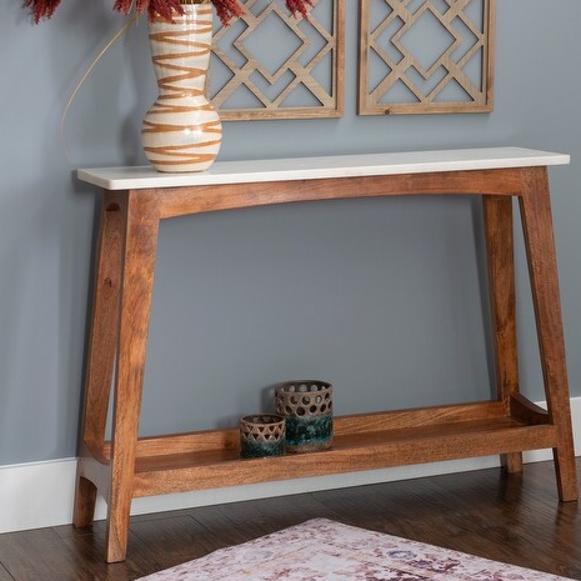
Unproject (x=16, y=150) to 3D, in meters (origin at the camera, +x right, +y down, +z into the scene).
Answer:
(-0.66, -0.34, 2.71)

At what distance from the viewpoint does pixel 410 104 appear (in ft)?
10.1

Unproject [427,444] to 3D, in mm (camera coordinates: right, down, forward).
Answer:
(360, 402, 2939)

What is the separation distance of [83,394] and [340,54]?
1.11 metres

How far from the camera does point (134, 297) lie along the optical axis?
255 cm

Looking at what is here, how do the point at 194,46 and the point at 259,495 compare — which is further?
the point at 259,495

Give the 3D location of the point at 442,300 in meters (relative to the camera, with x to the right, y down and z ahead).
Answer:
(0.44, 0.03, 3.23)

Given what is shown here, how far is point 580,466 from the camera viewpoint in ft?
10.9

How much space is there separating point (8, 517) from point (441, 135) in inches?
60.7

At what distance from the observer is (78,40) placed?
8.95ft

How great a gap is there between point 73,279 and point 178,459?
53cm

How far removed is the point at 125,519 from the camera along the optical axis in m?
2.62

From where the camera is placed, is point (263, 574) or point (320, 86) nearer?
point (263, 574)

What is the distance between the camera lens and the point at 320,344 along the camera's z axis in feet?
10.1

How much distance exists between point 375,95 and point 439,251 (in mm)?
490

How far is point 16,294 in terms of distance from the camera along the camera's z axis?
9.07 ft

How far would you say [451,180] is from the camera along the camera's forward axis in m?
2.81

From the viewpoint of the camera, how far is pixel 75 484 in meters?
2.87

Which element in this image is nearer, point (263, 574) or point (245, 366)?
point (263, 574)

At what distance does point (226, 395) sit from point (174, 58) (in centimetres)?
93

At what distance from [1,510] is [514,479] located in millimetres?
1422
